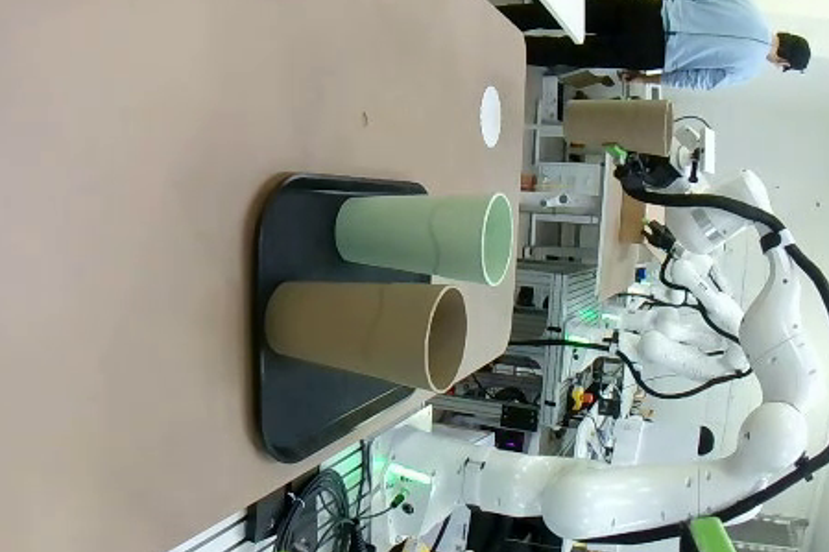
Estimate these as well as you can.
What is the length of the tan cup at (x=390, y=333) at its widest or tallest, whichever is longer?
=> 0.170 m
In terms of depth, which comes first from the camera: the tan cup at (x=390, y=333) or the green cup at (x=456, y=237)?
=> The tan cup
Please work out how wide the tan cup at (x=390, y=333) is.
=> 0.072 m
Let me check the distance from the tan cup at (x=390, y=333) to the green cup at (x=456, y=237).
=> 0.128 m
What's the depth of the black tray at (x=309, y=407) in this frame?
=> 0.642 m
